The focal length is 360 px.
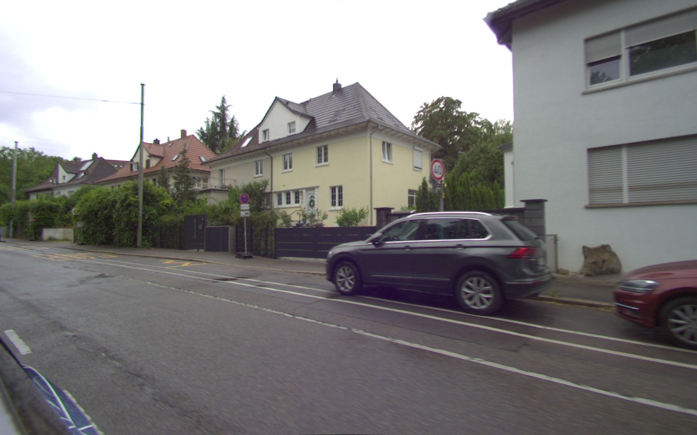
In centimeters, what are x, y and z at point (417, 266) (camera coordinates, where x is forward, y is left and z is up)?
(639, -131, -87)

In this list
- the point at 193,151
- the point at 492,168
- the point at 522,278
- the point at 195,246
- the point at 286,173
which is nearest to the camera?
the point at 522,278

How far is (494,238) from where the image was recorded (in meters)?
5.78

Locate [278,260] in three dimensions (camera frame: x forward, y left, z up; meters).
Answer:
(15.13, 2.70, -1.77)

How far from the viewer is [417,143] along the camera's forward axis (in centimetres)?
2615

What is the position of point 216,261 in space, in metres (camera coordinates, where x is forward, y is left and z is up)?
(14.63, 5.13, -1.77)

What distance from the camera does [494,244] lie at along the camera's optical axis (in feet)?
18.9

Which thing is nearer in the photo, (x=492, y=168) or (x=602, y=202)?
(x=602, y=202)

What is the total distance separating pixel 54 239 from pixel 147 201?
1817 centimetres

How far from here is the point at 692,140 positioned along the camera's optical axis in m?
8.34

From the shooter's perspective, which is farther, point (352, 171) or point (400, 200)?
point (400, 200)

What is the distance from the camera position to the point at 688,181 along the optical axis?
8372 millimetres

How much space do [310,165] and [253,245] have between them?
10.8 m

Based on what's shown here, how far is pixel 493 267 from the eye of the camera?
18.8 feet

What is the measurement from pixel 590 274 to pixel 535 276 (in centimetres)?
531

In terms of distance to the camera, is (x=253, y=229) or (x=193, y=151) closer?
(x=253, y=229)

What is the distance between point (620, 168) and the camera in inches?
363

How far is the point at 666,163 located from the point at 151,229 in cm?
2279

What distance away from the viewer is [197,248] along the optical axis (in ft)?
59.5

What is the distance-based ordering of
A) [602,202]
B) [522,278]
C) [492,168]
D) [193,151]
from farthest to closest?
1. [193,151]
2. [492,168]
3. [602,202]
4. [522,278]

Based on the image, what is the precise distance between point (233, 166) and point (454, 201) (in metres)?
21.8

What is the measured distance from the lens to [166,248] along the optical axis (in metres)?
20.7

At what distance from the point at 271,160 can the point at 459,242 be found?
24024mm
